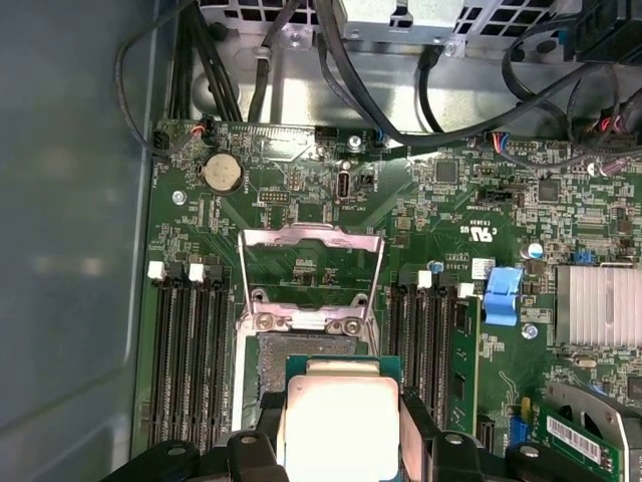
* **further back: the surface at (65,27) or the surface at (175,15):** The surface at (175,15)
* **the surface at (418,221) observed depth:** 21.9 cm
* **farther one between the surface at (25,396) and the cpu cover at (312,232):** The cpu cover at (312,232)
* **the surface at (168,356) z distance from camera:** 21.1 cm
